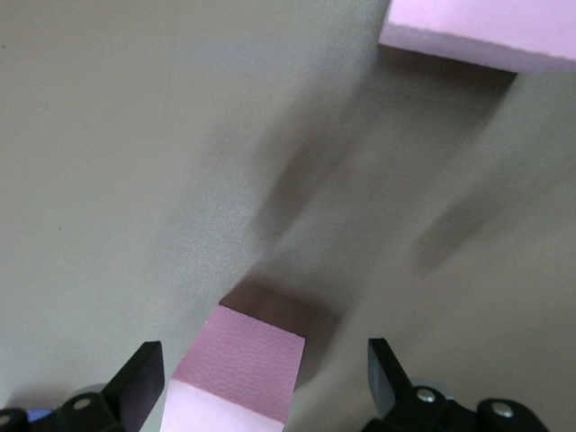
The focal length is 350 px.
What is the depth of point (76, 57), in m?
0.17
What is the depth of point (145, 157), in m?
0.19
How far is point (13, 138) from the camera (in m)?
0.20
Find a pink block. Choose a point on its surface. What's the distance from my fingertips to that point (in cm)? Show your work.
Where the fingertips would meet: at (267, 344), depth ≈ 16.4 cm
Pink block: at (232, 382), depth ≈ 17.4 cm
Ahead = object depth - fingertip depth = 17.4 - 16.4 = 1.0 cm
Right of the fingertips ≈ -1.8 cm
Down from the fingertips ≈ 2.3 cm
Distance = √(ahead² + right² + down²) = √(1.0² + (-1.8)² + 2.3²) = 3.1 cm
